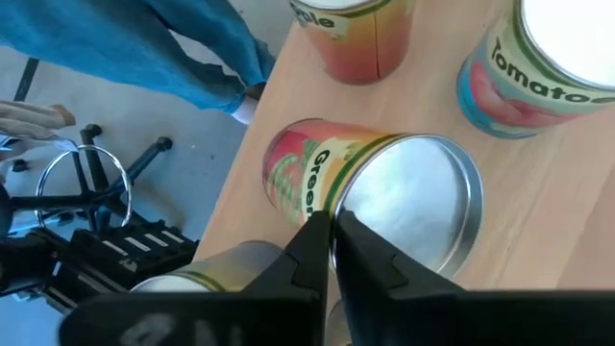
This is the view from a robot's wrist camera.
Along where the gripper points, the separation between its tips and the shiny can at column 400, row 178 is 1.9 cm.
Along where the gripper points, the separation between its tips and the tomato-labelled can at column 536, row 78 is 3.0 cm.
To bring the tool in line with the shiny can at column 400, row 178, nudge it right.
The TCP, moving up or down in the tool frame to center on the tomato-labelled can at column 536, row 78, needs to go 4.7 cm up.
